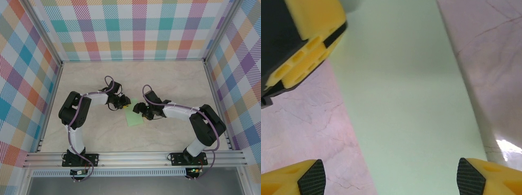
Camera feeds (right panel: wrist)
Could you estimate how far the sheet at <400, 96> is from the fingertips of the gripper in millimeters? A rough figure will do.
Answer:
Approximately 54 millimetres.
